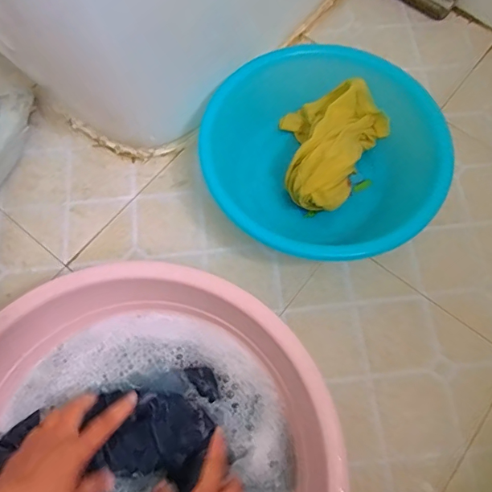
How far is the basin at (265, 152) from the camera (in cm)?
70.3
